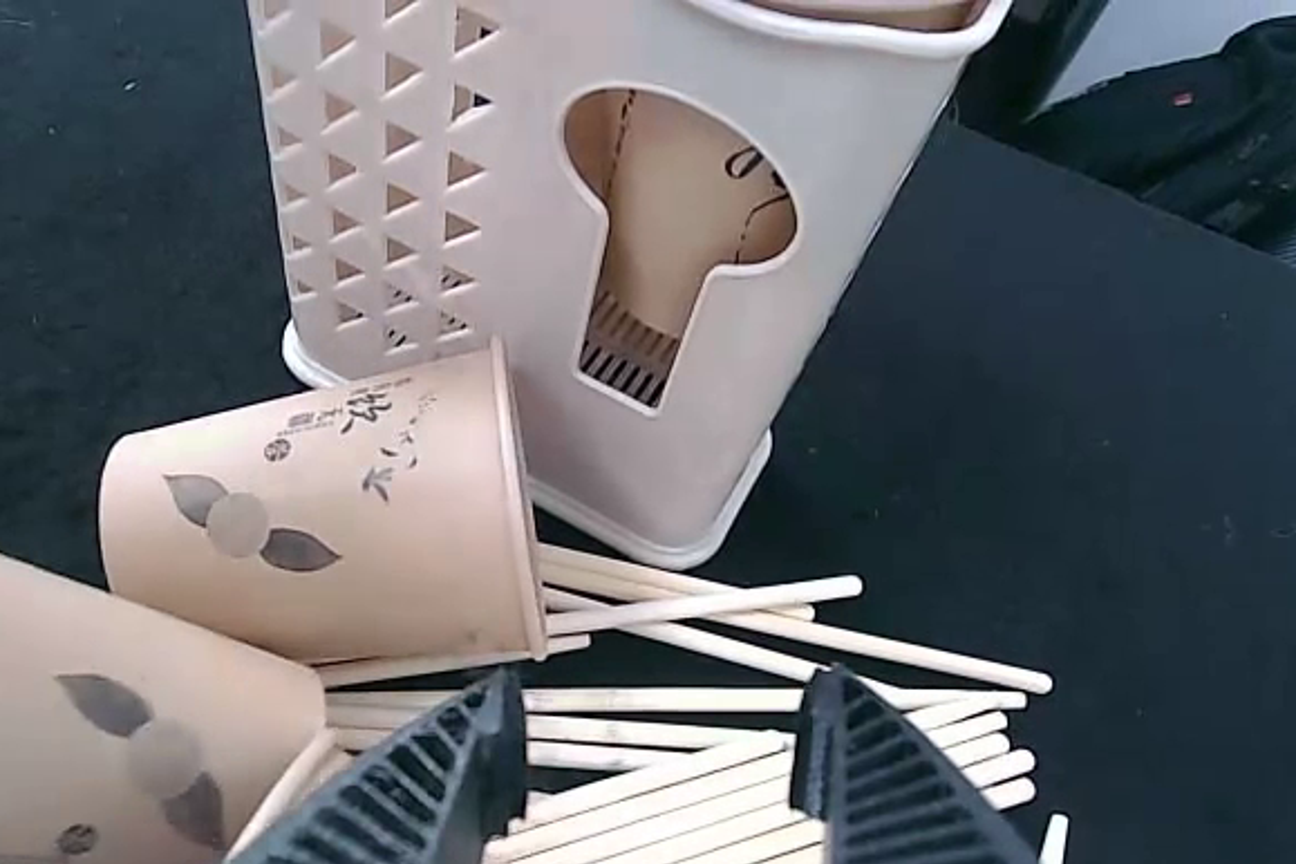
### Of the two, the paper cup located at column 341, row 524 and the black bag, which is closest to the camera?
paper cup

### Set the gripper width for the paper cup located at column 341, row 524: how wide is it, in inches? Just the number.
2.2

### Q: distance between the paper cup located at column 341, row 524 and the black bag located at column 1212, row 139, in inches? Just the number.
32.2

